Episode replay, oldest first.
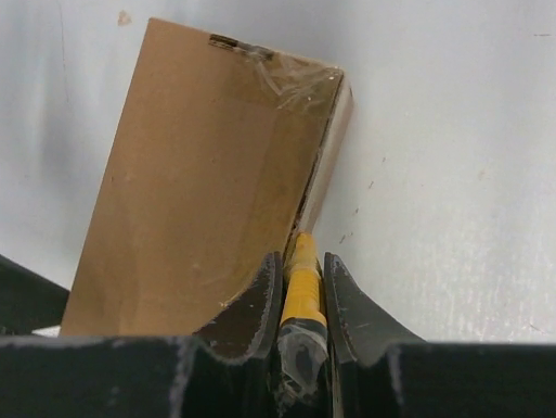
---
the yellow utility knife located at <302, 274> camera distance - 12 cm
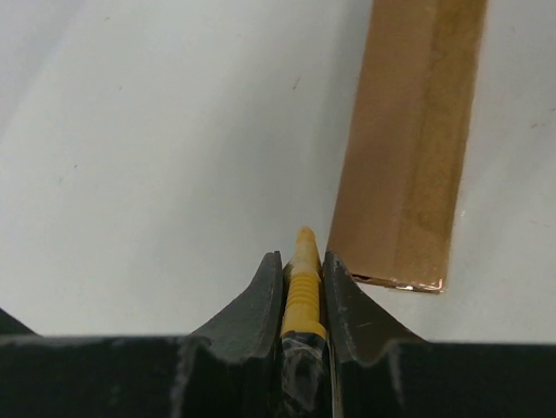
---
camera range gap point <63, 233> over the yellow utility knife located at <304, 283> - 20 cm
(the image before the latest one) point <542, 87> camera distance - 20 cm
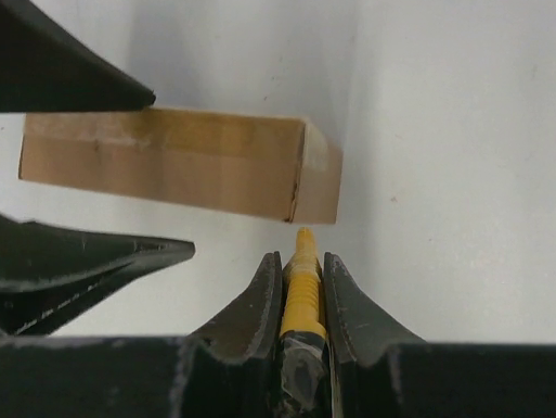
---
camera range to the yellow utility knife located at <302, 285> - 11 cm
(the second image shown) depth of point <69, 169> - 32 cm
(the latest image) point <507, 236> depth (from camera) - 26 cm
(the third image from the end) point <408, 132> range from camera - 22 cm
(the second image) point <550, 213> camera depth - 25 cm
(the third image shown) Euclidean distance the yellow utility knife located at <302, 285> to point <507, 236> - 20 cm
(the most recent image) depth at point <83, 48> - 20 cm
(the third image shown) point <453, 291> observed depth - 27 cm
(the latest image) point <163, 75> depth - 35 cm
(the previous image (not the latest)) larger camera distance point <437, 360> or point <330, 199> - Point <330, 199>
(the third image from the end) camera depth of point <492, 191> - 20 cm
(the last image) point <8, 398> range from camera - 3 cm
